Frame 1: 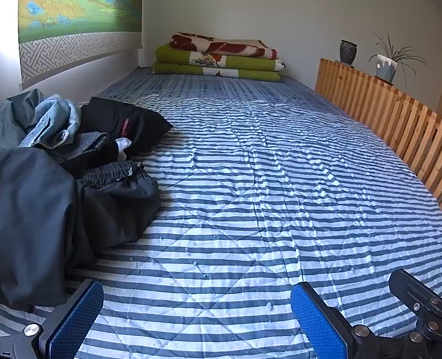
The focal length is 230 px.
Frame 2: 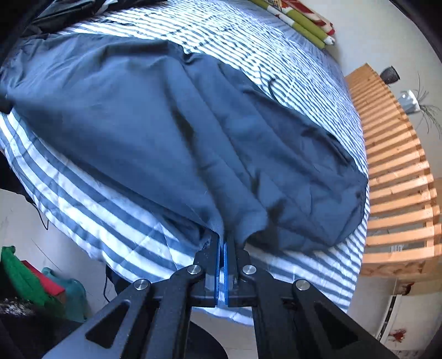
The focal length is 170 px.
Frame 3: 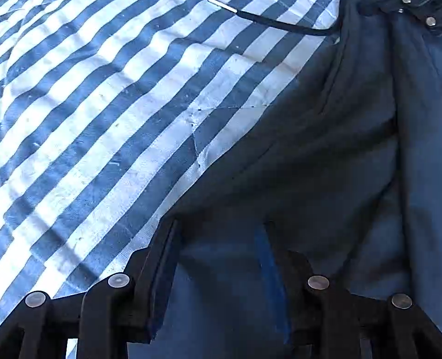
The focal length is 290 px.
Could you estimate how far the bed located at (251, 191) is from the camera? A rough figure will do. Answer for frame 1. 46 centimetres
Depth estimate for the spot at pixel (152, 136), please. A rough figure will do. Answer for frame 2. 12 centimetres
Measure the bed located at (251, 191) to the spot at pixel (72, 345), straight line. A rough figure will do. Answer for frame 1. 42 centimetres
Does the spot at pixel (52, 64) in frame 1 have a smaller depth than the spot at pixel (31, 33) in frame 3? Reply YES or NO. NO
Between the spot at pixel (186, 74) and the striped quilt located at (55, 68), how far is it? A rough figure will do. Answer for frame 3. 8 centimetres
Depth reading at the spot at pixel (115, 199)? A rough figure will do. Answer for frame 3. 13 centimetres
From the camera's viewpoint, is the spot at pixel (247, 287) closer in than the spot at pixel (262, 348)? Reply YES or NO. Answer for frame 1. NO
